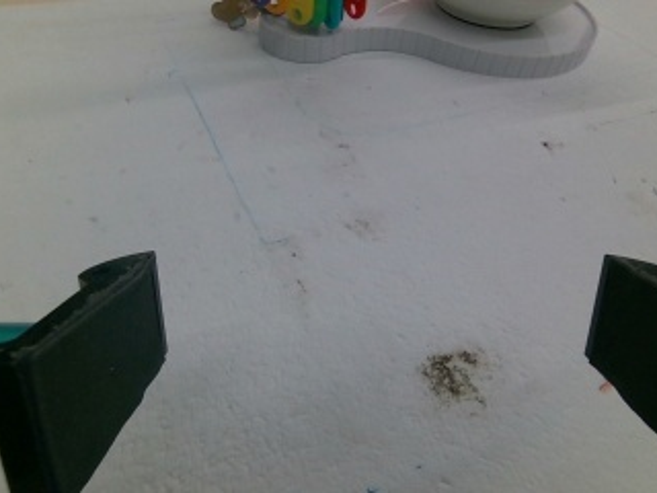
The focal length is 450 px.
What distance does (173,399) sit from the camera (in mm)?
144

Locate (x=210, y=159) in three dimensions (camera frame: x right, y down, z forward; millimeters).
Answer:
(-58, -43, 218)

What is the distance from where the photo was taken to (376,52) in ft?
0.982

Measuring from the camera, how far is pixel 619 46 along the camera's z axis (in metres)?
0.339

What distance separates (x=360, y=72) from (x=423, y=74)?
0.137 ft

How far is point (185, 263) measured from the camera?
0.177 metres

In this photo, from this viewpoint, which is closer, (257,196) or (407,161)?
(257,196)

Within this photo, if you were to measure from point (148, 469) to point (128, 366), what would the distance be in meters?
0.072

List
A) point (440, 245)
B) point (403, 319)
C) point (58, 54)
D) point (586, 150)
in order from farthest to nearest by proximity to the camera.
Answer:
point (58, 54)
point (586, 150)
point (440, 245)
point (403, 319)

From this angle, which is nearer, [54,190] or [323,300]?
[323,300]

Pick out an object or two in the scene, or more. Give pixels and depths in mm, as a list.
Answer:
- mat (456,372): 157 mm

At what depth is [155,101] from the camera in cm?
24.4

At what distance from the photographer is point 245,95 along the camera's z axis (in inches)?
10.01

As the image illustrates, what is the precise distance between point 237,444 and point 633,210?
212mm

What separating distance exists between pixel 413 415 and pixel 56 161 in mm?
193

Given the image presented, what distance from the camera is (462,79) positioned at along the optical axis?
286 millimetres

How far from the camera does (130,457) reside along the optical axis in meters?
0.132

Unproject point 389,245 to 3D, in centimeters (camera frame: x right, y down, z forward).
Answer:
(2.6, 0.0, 19.1)
